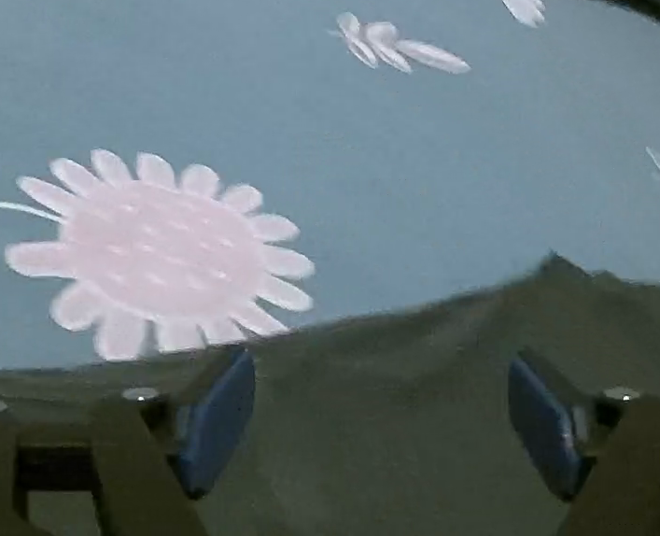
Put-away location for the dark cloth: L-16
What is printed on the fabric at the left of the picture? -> a large pale pink flower
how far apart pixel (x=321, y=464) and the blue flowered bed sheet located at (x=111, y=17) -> 33.5 centimetres
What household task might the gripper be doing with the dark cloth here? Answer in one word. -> Folding
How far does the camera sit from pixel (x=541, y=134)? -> 52.2 centimetres
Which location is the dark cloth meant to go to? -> The dark cloth is meant to go to location L-16.
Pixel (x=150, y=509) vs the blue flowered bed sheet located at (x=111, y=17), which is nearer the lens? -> pixel (x=150, y=509)
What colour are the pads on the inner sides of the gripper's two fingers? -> The pads on the gripper's fingers are dark blue.
